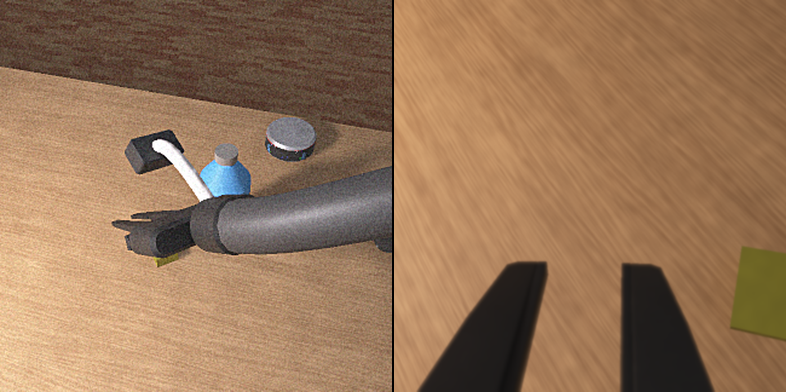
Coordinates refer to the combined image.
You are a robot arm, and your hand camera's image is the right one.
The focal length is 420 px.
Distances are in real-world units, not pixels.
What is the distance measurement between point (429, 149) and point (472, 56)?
0.269 feet

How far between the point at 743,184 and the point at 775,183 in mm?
17

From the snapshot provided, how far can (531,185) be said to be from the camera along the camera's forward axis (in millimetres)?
271

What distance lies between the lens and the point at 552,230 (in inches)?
10.06

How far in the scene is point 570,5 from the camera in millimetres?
318

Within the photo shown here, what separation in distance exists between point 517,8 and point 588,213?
0.187 meters

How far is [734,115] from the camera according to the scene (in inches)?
9.68

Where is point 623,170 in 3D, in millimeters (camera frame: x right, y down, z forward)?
(20, -15, 255)

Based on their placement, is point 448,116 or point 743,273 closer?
point 743,273

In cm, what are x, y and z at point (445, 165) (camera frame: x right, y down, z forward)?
(-10.0, -2.1, 29.9)

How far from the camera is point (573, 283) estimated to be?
24.0 cm

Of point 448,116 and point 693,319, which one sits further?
point 448,116

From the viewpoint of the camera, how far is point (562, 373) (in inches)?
8.81

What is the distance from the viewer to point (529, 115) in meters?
0.292

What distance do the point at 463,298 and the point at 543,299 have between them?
52mm

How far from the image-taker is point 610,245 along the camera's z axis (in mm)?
241

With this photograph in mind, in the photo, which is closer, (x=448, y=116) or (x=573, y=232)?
(x=573, y=232)
